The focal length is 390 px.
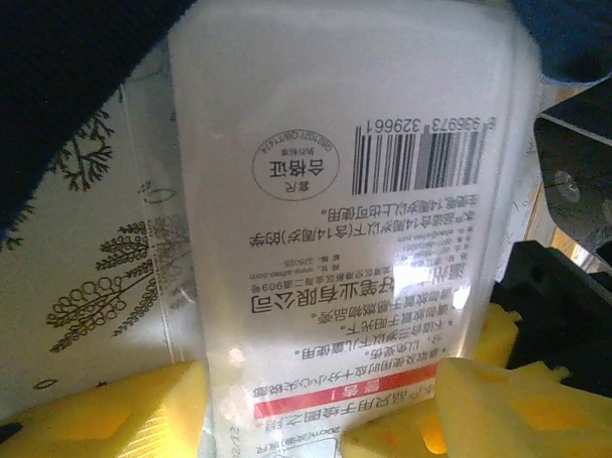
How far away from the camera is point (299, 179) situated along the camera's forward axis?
0.076 m

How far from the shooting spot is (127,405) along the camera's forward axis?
7.2 cm

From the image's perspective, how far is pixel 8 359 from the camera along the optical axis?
65mm

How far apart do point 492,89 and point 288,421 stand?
9.4 cm

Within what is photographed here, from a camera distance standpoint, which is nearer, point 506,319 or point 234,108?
point 234,108

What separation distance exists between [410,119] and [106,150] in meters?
0.056

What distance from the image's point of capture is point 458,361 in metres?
0.084

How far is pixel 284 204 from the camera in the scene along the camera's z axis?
77 millimetres

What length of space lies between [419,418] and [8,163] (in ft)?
0.368

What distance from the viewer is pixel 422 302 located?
0.098 meters

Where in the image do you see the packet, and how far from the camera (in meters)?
(341, 192), 0.080 meters

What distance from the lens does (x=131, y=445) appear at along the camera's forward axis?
2.38 inches

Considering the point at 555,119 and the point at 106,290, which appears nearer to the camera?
the point at 106,290

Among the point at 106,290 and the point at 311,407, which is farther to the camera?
the point at 311,407

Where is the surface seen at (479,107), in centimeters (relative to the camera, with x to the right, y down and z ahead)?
(3.6, -2.5, 8.1)

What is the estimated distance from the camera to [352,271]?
0.289 feet

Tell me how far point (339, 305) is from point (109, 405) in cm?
5.0

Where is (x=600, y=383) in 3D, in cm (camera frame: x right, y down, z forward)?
(7.5, 3.9, 9.7)
